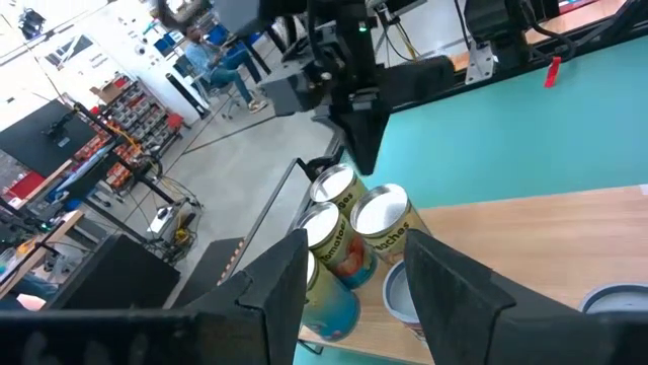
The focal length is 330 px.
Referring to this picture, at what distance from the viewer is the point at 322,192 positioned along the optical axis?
1.432 feet

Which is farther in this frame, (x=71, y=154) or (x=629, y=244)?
(x=71, y=154)

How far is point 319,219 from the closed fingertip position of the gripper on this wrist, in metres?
0.29

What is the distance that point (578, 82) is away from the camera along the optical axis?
498 mm

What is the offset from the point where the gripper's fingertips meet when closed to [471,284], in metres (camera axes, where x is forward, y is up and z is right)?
(-0.042, -0.001, 0.020)

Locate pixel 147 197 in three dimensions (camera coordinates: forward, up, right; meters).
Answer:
(4.262, -0.153, -2.347)

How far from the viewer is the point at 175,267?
9.494ft

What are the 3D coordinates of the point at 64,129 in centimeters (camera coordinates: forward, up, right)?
(275.5, 47.7, -223.1)

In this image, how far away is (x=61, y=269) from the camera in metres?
2.63

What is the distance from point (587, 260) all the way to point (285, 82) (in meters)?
0.31

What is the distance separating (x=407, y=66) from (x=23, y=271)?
2.82 meters

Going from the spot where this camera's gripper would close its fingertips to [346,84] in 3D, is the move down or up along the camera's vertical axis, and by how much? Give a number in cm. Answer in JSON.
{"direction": "up", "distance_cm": 10.7}

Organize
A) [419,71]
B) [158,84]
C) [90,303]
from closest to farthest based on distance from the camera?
[419,71] → [90,303] → [158,84]

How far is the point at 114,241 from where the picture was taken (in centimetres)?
224.5

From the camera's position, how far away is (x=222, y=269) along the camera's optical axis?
2.44 m

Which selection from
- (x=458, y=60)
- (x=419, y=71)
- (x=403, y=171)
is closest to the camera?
(x=419, y=71)

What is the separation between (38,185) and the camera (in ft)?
8.85

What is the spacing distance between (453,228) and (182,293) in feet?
8.48

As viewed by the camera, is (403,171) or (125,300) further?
(125,300)

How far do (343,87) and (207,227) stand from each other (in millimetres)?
3063

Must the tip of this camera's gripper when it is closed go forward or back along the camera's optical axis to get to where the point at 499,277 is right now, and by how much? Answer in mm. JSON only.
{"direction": "back", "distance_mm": 38}

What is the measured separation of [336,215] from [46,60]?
617.9 centimetres

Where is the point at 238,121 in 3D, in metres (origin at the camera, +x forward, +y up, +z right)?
(4.964, 0.972, -1.340)

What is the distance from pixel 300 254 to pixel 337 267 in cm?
31.7

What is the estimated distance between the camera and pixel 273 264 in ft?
0.26

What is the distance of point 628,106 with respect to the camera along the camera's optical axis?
42.3 centimetres

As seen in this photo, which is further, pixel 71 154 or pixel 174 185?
pixel 174 185
